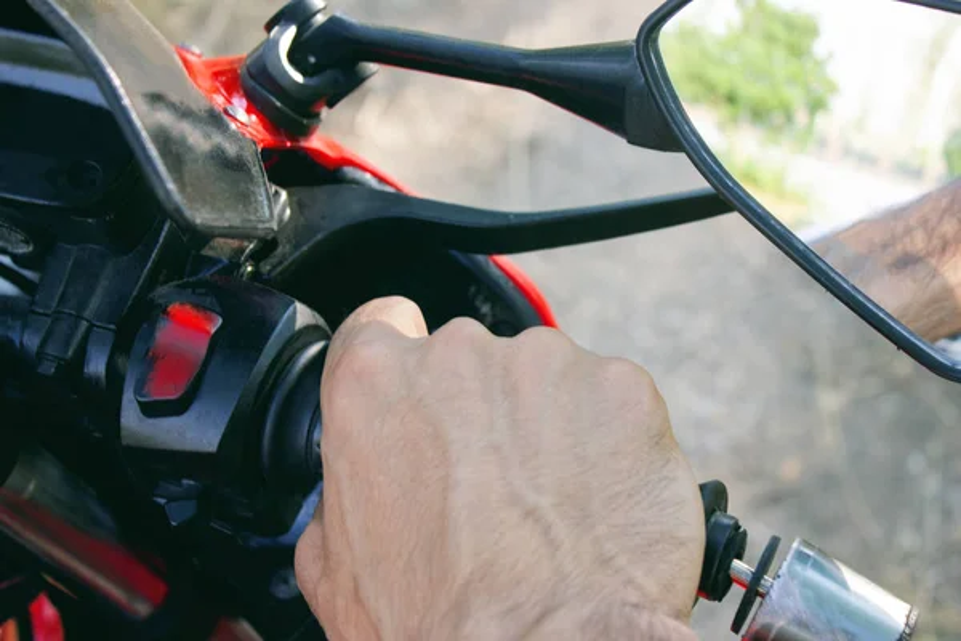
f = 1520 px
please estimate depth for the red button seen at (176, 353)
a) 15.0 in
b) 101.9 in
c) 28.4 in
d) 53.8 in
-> a
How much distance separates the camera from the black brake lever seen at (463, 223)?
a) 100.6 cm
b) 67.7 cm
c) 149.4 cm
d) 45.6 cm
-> d
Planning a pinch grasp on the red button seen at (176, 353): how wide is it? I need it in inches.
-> 0.5 in
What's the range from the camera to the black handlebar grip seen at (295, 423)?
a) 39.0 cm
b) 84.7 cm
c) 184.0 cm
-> a
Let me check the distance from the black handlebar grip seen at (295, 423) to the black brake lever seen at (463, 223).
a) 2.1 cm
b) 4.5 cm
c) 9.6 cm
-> c
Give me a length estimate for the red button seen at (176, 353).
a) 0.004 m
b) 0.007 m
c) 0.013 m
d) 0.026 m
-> d
